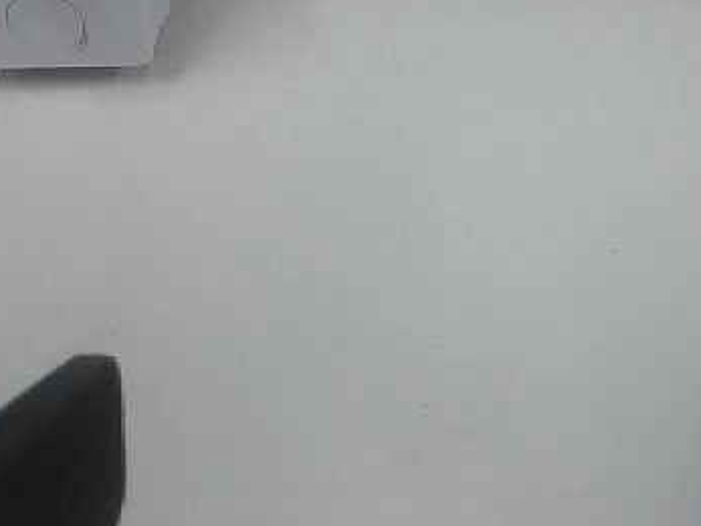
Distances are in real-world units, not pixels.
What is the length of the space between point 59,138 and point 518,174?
221 millimetres

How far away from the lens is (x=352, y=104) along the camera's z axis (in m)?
0.505

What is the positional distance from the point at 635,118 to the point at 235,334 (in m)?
0.226

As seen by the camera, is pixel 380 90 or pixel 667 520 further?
pixel 380 90

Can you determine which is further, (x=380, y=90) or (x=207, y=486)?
(x=380, y=90)

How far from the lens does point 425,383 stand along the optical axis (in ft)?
1.323

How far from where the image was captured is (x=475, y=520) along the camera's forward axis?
36.7 cm

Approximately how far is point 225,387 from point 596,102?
23.6 cm

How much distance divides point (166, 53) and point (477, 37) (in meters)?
0.166

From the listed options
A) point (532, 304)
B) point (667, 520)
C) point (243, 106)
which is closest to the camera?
point (667, 520)

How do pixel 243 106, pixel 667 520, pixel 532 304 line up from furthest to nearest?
pixel 243 106
pixel 532 304
pixel 667 520

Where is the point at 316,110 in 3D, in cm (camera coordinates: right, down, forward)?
(-1.7, -7.6, 50.3)

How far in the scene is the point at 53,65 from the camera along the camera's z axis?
50.3 cm

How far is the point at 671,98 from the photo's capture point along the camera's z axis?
50.1 centimetres

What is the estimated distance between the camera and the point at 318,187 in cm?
47.1

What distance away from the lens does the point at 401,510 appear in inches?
14.61

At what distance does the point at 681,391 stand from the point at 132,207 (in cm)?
25.1

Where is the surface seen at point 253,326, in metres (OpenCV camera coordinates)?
(-0.039, 0.026, 0.423)

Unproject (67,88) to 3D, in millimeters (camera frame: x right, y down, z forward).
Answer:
(-142, -89, 519)

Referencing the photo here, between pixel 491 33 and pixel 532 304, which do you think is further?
pixel 491 33

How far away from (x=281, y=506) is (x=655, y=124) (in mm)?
261

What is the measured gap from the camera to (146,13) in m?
0.482

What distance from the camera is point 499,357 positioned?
1.342 ft
